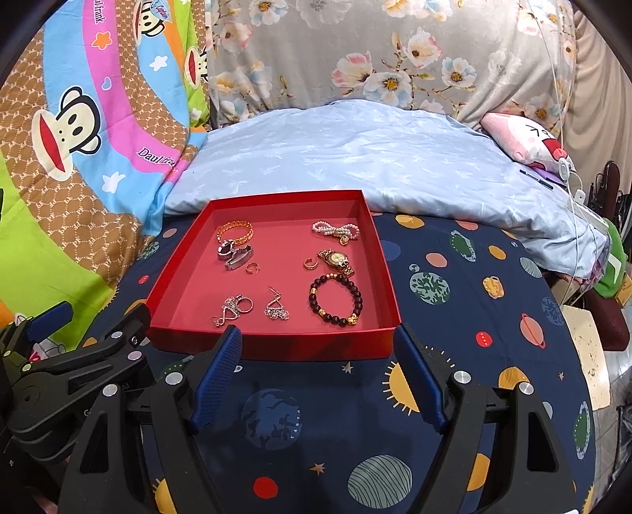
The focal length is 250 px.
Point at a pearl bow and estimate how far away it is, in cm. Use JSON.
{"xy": [335, 231], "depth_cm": 33.0}
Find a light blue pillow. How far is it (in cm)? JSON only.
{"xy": [356, 154], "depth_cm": 50.7}
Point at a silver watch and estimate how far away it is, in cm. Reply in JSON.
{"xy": [234, 255], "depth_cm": 30.9}
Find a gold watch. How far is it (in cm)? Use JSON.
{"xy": [336, 260], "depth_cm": 28.4}
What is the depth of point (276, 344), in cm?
18.4
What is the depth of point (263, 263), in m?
0.307
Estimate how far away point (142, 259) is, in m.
0.338
